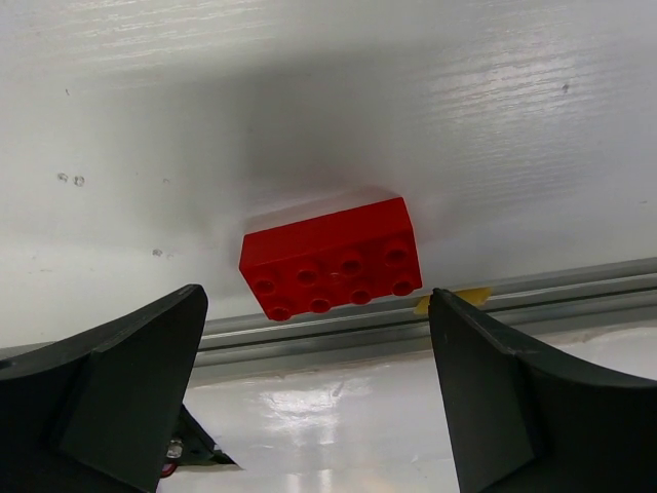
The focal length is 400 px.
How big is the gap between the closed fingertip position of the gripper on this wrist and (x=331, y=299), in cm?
1.0

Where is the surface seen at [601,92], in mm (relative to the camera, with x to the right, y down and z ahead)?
(87, -50, 127)

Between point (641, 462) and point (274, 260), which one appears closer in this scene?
point (641, 462)

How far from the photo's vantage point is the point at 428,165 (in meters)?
0.14

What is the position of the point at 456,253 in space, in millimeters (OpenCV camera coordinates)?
(54, 1, 171)

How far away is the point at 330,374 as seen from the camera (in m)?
0.22

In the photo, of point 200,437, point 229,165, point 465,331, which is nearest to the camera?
point 465,331

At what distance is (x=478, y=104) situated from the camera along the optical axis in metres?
0.13

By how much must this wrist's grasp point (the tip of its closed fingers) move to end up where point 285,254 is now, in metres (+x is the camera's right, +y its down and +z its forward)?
(-0.009, -0.015, -0.005)

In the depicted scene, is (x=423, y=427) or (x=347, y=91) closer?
(x=347, y=91)

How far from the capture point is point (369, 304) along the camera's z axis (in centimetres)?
19.2

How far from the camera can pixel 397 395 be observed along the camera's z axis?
23.8 cm

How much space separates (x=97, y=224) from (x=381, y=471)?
286mm

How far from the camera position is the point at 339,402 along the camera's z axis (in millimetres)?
239

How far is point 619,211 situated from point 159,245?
18.5cm

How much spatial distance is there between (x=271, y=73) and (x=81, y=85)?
0.06 metres

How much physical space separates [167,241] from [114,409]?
82 millimetres

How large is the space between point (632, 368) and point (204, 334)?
238 millimetres

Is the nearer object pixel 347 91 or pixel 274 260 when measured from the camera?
pixel 347 91

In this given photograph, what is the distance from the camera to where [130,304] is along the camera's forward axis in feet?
0.60

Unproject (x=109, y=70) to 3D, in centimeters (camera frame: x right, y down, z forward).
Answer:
(-6.4, -5.2, 11.6)

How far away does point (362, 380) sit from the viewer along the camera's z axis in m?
0.22

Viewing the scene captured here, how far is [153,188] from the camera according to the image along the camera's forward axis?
143 mm

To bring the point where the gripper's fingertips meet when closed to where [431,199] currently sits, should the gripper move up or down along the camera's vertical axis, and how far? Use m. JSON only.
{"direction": "up", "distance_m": 0.036}

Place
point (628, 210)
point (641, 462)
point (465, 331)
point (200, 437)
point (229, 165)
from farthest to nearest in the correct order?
point (200, 437)
point (628, 210)
point (229, 165)
point (465, 331)
point (641, 462)

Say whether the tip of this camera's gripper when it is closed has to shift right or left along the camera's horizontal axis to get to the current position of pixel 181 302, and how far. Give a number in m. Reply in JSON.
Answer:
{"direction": "left", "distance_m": 0.040}

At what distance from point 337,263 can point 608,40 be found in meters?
0.11
